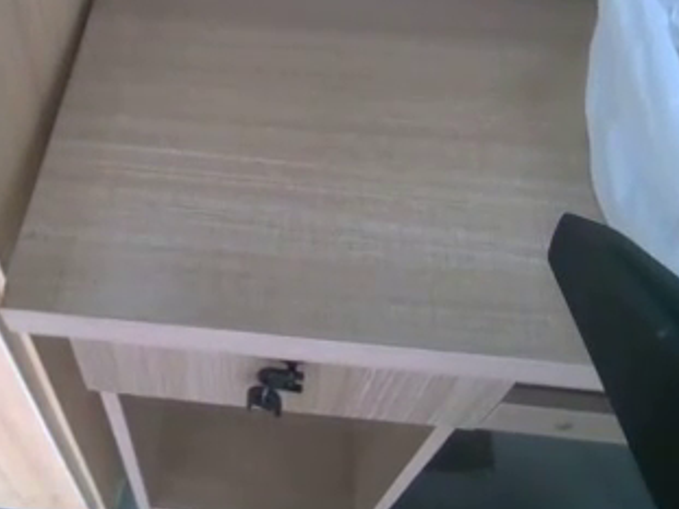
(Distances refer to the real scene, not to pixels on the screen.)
Find the distance between pixel (103, 197) and pixel (204, 151). No need to be exact.
7cm

What's farther from the viewpoint: pixel (328, 171) or pixel (199, 472)?
pixel (199, 472)

Pixel (570, 36) and pixel (204, 151): which is further from the camera?
pixel (570, 36)

Camera-to-pixel (599, 274) range? No need to be exact.
13cm

At what distance from the camera does pixel (68, 261) appear? No need to be exact.
40cm

